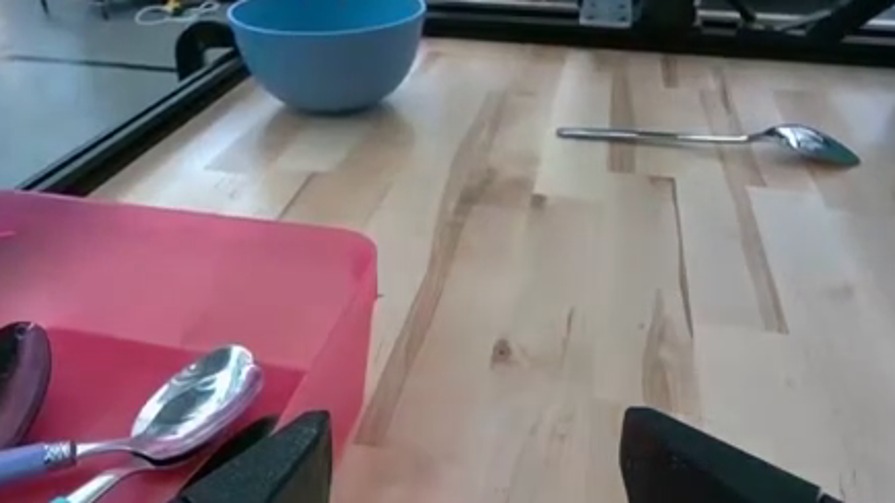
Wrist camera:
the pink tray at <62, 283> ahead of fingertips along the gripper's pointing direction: 189 millimeters
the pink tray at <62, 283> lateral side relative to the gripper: Left
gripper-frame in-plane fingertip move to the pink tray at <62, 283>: 170 millimeters left / 31 millimeters down
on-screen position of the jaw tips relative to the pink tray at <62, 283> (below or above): Below
